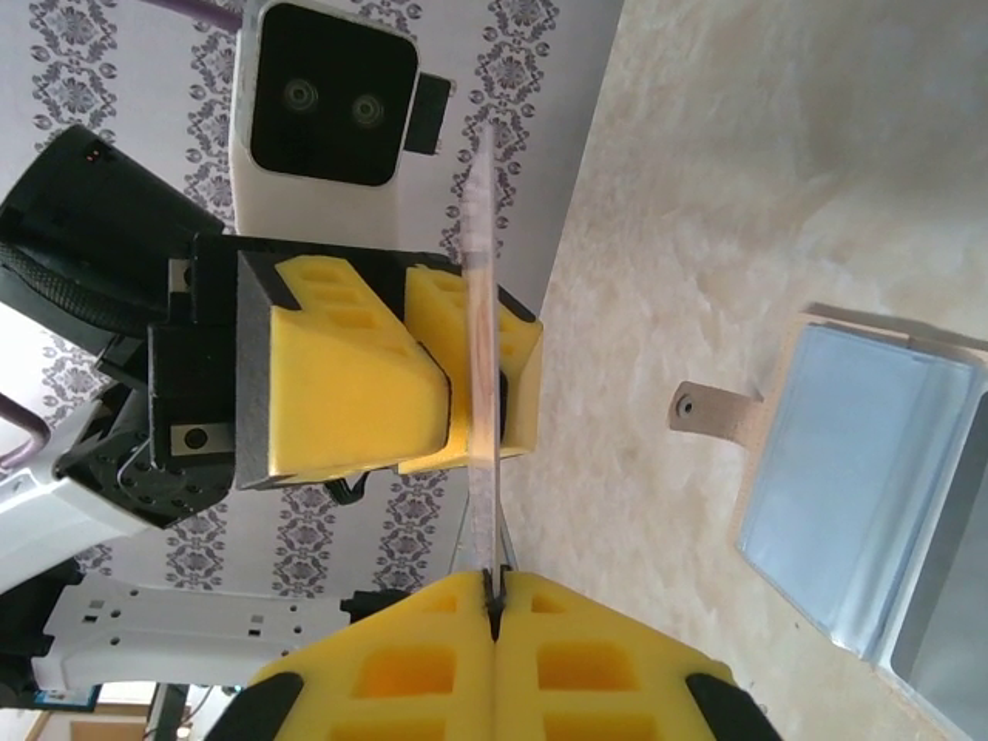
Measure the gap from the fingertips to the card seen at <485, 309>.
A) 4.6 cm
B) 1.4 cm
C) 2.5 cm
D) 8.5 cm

A

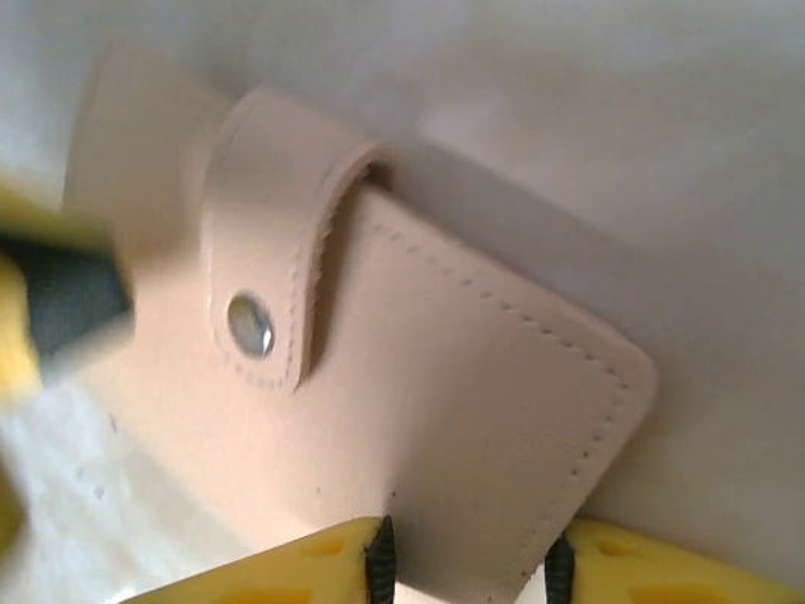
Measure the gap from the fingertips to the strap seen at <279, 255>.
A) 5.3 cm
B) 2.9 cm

A

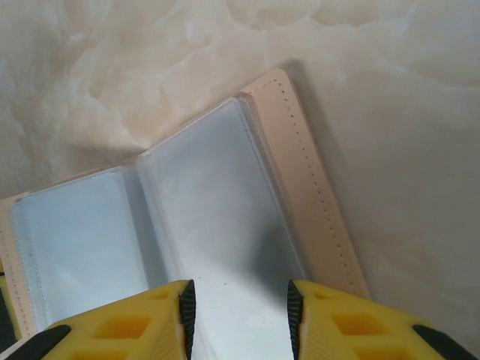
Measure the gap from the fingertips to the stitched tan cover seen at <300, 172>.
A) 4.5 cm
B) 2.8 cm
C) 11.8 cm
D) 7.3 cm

A

